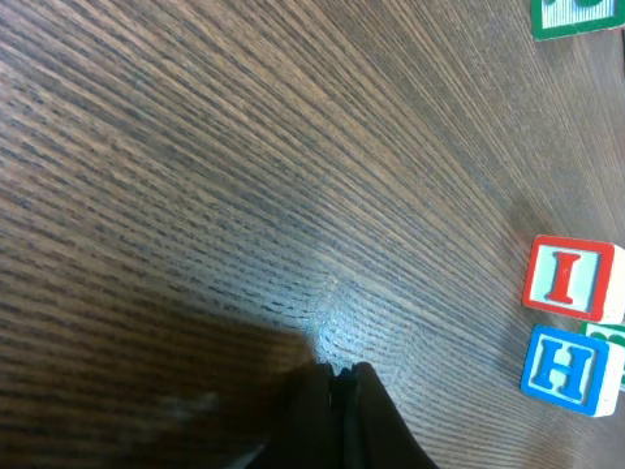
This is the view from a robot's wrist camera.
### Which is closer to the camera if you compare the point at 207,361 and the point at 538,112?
The point at 207,361

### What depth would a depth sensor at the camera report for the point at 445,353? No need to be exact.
13 centimeters

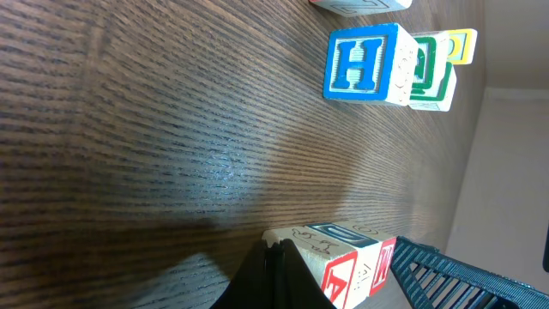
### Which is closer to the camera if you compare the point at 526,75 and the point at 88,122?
The point at 88,122

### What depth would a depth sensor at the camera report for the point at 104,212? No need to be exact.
7 centimeters

